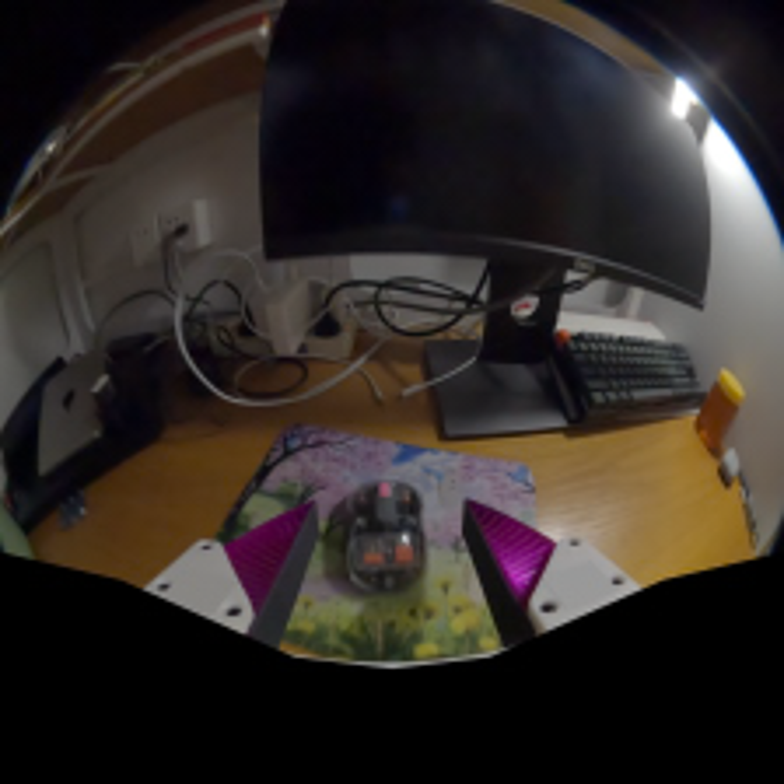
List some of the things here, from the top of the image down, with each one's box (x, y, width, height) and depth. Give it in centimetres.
- white wall socket: [158, 200, 56, 52], 35.2 cm
- black keyboard: [560, 332, 144, 88], 31.3 cm
- colorful floral mouse pad: [217, 427, 319, 235], 17.3 cm
- white power strip: [528, 539, 112, 95], 7.0 cm

